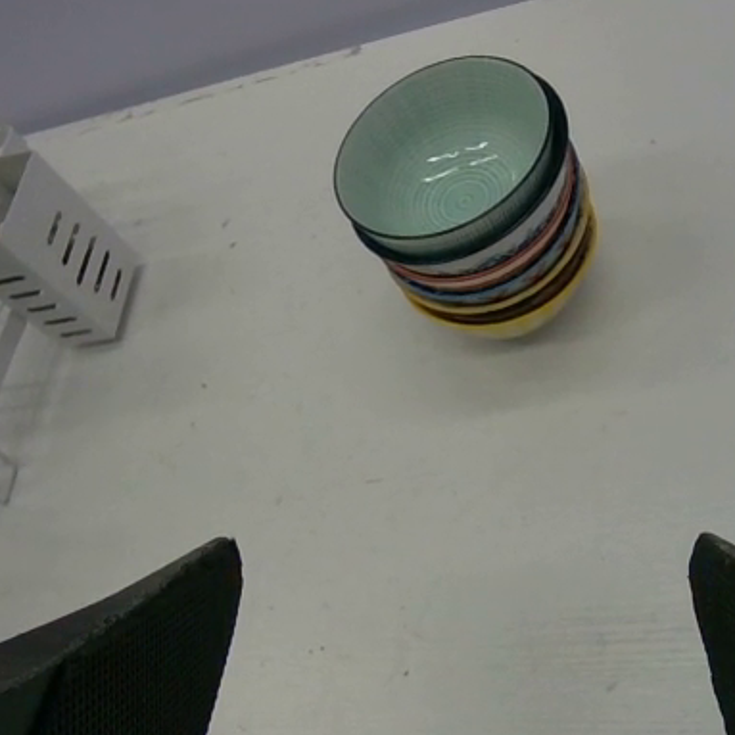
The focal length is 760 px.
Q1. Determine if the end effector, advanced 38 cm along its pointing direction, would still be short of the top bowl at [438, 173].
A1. Nope.

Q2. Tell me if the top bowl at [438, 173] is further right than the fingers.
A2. Nope.

